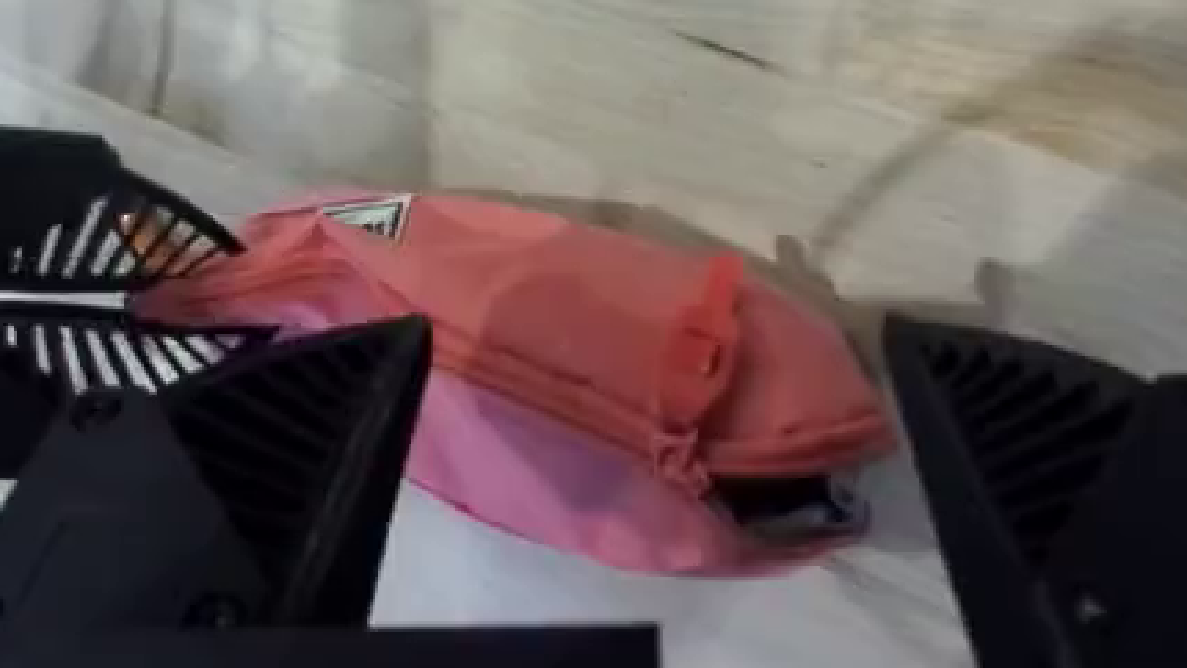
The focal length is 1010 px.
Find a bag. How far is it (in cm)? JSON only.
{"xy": [647, 418], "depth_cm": 22.7}
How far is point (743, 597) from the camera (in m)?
0.314
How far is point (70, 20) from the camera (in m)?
0.397
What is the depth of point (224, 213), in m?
0.377
